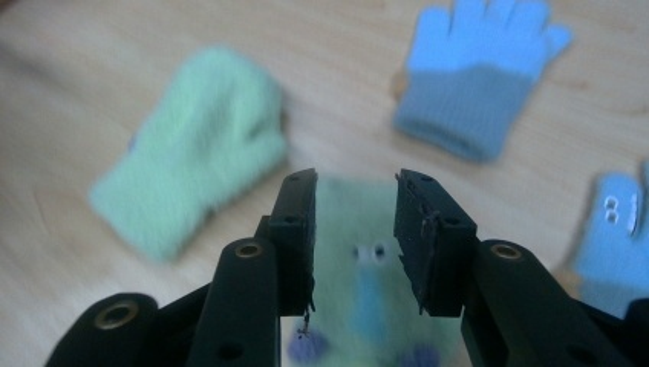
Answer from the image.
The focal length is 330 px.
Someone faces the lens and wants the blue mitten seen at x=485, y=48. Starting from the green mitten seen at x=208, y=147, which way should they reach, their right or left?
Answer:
left
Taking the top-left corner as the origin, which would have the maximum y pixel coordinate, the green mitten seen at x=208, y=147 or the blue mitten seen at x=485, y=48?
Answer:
the green mitten
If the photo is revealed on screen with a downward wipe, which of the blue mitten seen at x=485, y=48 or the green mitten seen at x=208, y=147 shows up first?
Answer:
the blue mitten
